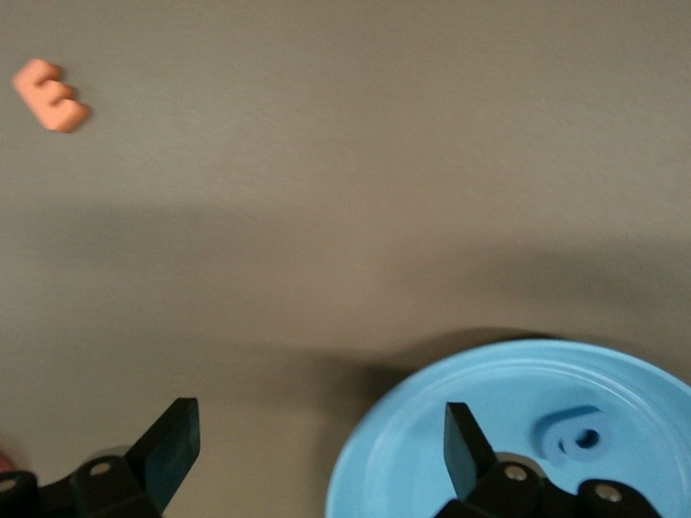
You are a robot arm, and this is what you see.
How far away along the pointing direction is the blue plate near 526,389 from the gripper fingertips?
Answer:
4 centimetres from the fingertips.
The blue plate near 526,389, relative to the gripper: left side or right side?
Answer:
I'd say right.
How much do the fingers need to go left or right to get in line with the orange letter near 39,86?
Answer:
Around 15 centimetres left.
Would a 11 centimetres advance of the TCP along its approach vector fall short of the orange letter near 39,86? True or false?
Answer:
False.
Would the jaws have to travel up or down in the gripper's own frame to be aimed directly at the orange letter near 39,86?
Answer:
Move up.
